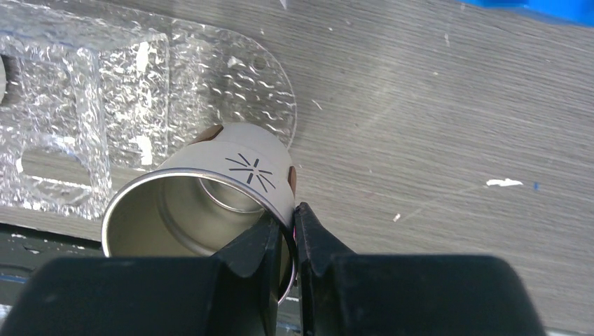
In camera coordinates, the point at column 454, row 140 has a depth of 233 mm.
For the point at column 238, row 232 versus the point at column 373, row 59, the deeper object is the point at column 373, row 59.
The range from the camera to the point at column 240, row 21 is 197 mm.
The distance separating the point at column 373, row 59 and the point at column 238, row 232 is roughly 145 mm.
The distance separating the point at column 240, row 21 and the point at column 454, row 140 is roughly 179 mm.
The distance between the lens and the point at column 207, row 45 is 203 mm.
